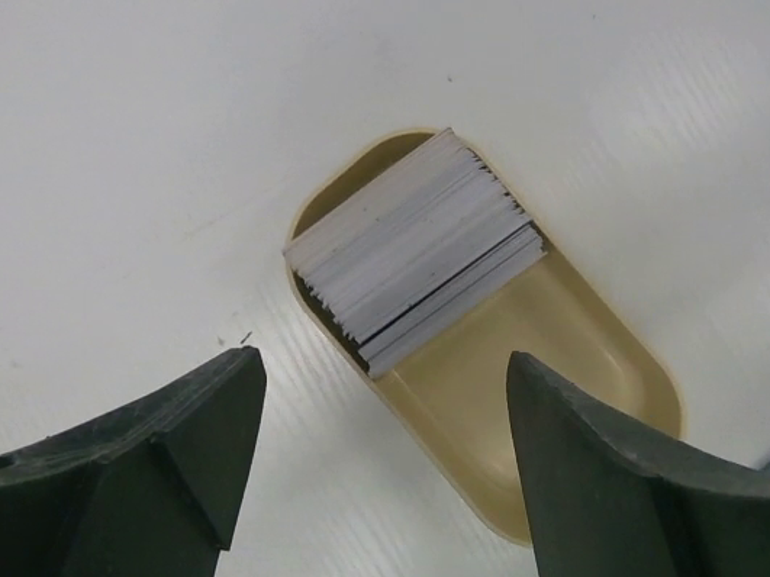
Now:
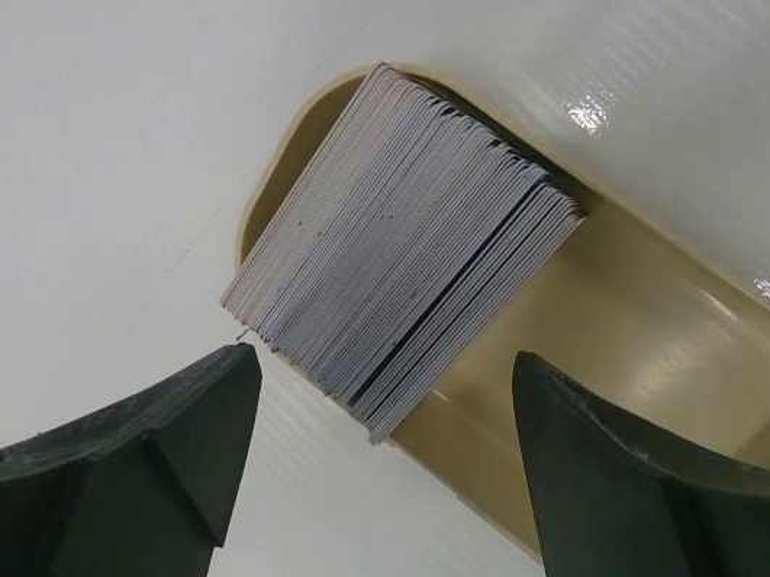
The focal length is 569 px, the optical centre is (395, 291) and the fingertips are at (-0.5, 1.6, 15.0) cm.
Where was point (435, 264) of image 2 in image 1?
[452, 257]
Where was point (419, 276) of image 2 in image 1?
[440, 262]
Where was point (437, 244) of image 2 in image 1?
[457, 245]
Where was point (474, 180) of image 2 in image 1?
[490, 212]
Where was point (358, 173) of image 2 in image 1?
[416, 188]
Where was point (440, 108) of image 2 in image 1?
[478, 164]
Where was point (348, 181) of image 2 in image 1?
[408, 191]
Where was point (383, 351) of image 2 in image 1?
[399, 309]
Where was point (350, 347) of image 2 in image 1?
[374, 302]
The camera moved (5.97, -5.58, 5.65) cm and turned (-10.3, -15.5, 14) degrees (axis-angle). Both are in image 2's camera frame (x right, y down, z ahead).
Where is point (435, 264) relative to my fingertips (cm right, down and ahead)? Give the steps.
Match in image 1: (452, 257)
Lens distortion: small
Corrected for the turn = (452, 257) rotated by (10.3, 15.5, -14) degrees = (595, 112)
Shift in x = 595 - 435 = 160 px
Pixels from centre = 595 - 395 = 200 px
Depth = (focal length · move right - pixels from centre · move ahead) / shift = (569 · 5.97 - 200 · 5.65) / 160 = (3396.93 - 1130) / 160 = 2266.93 / 160 = 14.2 cm
Right of the camera = (x - centre x) · depth / focal length = (435 - 395) · 14.2 / 569 = 1.0 cm
Down from the camera = (y - centre y) · depth / focal length = (264 - 291) · 14.2 / 569 = -0.7 cm
From the fingertips = (right, down, depth) - fingertips = (1.0, -0.7, 14.2) - (-0.5, 1.6, 15.0) = (1.5, -2.3, -0.8) cm
Is that point where the fingertips would close? no
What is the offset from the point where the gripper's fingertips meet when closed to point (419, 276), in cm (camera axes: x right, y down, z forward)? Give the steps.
Match in image 1: (440, 262)
Lens distortion: small
Corrected for the turn = (440, 262) rotated by (10.3, 15.5, -14) degrees = (582, 122)
Shift in x = 582 - 419 = 163 px
Pixels from centre = 582 - 395 = 187 px
Depth = (focal length · move right - pixels from centre · move ahead) / shift = (569 · 5.97 - 187 · 5.65) / 163 = (3396.93 - 1056.55) / 163 = 2340.38 / 163 = 14.4 cm
Right of the camera = (x - centre x) · depth / focal length = (419 - 395) · 14.4 / 569 = 0.6 cm
Down from the camera = (y - centre y) · depth / focal length = (276 - 291) · 14.4 / 569 = -0.4 cm
From the fingertips = (right, down, depth) - fingertips = (0.6, -0.4, 14.4) - (-0.5, 1.6, 15.0) = (1.1, -2.0, -0.6) cm
Is that point where the fingertips would close? maybe
